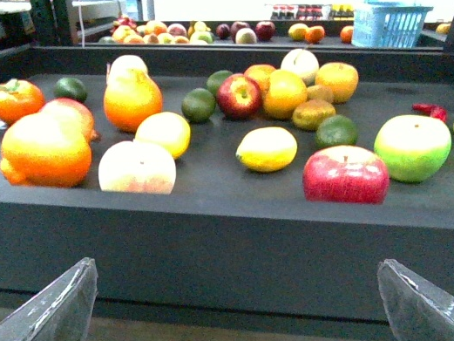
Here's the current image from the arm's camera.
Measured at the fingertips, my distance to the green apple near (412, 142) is 40.7 cm.
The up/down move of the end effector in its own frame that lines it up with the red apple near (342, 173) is 8.1 cm down.
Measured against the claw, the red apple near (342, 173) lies right.
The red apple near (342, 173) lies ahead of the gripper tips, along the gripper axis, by 22.6 cm.
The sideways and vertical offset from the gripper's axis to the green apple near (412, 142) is 24.0 cm to the right and 8.5 cm down.
